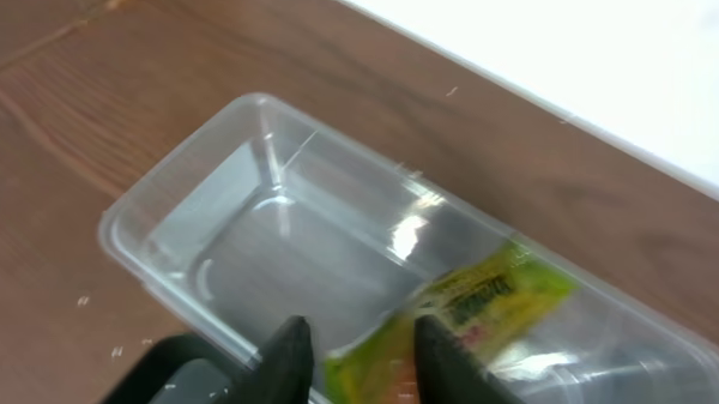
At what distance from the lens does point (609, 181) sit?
0.395 meters

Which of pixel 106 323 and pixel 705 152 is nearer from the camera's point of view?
pixel 106 323

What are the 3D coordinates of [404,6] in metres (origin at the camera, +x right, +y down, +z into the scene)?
(0.053, -0.229, 0.452)

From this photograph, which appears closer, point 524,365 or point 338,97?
point 524,365

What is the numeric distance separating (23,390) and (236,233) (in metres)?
0.167

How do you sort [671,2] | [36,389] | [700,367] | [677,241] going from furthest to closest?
1. [677,241]
2. [671,2]
3. [36,389]
4. [700,367]

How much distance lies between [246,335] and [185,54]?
312 millimetres

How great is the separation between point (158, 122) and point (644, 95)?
1.519 feet

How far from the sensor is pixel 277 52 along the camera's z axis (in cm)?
43.8

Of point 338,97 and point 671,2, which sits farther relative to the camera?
point 338,97

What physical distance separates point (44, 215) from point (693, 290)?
55.4cm

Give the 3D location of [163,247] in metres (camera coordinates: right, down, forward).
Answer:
(-0.131, 0.030, 0.258)

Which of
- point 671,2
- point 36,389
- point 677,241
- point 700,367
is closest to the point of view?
point 700,367

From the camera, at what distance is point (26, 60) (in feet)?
1.290

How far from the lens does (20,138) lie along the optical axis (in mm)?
347

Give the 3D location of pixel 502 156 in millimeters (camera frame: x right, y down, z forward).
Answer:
(146, -47, 397)

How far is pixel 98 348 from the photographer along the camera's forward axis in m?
0.269

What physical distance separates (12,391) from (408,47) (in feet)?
1.548

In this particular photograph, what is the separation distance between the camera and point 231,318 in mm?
285

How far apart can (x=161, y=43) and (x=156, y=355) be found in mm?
342

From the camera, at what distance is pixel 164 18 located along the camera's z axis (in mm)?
446

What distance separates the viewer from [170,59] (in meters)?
0.415

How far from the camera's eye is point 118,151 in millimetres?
350
